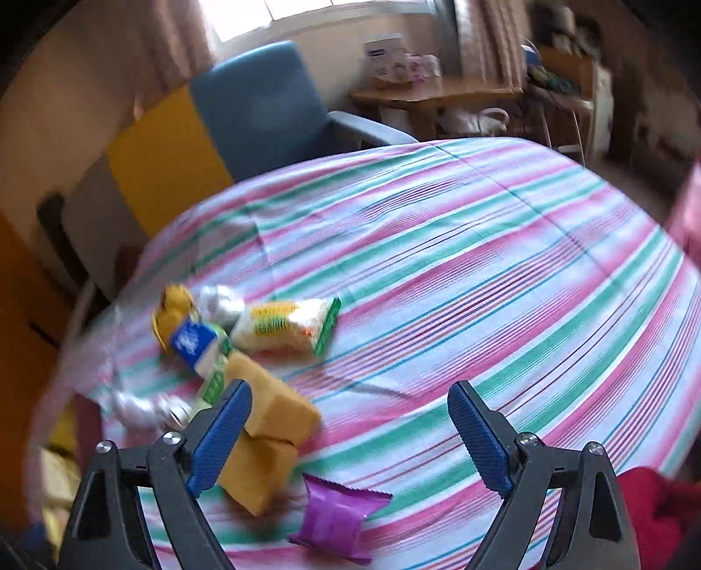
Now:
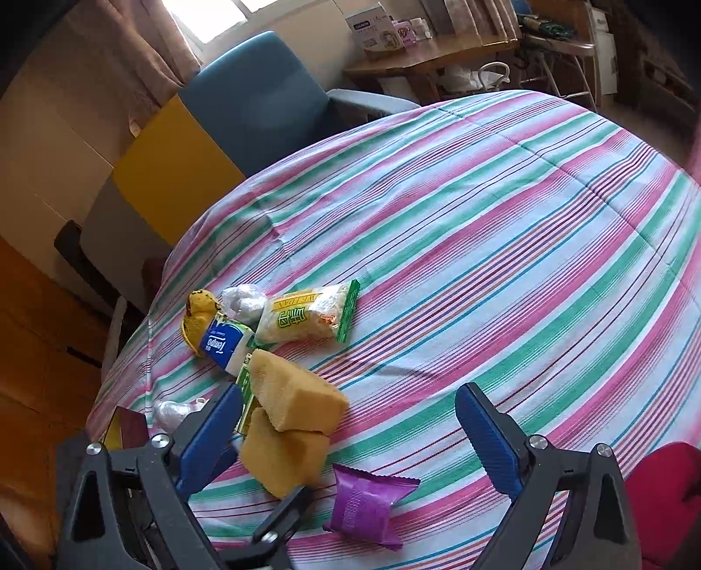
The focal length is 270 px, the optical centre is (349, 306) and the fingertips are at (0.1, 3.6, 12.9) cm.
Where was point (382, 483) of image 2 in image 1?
[354, 496]
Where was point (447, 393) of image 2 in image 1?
[421, 413]
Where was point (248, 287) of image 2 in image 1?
[228, 291]
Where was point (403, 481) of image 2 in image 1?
[375, 495]
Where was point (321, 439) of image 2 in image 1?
[291, 450]
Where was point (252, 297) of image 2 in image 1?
[230, 300]
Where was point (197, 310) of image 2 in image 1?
[172, 305]
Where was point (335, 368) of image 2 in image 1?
[309, 381]
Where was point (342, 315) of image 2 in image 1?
[322, 330]
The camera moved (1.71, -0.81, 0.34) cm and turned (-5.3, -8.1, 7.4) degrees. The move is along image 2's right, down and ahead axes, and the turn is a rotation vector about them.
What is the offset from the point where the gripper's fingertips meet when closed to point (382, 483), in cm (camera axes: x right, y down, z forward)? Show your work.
Match in image 1: (354, 496)
Lens distortion: large, but it has little effect on this depth
Corrected for the turn = (354, 496) rotated by (5.3, 8.1, -7.4) degrees = (413, 459)
Shift in x = 413 - 382 = 31 px
Pixels from centre = 413 - 349 = 64 px
Depth = (focal length × move right - pixels from centre × move ahead) / shift = (270 × 1.71 - 64 × 0.34) / 31 = (461.7 - 21.76) / 31 = 439.94 / 31 = 14.2 cm
Right of the camera ≈ 2.1 cm
Down from the camera ≈ 11.1 cm
From the fingertips = (right, down, depth) - fingertips = (2.1, 11.1, 14.2) - (0.1, 3.6, 12.9) = (2.0, 7.5, 1.3) cm
If I closed now, would that point be between the fingertips? no
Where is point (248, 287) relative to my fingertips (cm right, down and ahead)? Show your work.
Match in image 1: (228, 291)
Lens distortion: too large to triangulate
Estimated depth ≈ 29.4 cm
Right of the camera ≈ -11.5 cm
Down from the camera ≈ -2.1 cm
From the fingertips = (right, down, depth) - fingertips = (-11.5, -2.1, 29.4) - (0.1, 3.6, 12.9) = (-11.6, -5.7, 16.5) cm
If I closed now, would that point be between the fingertips? no
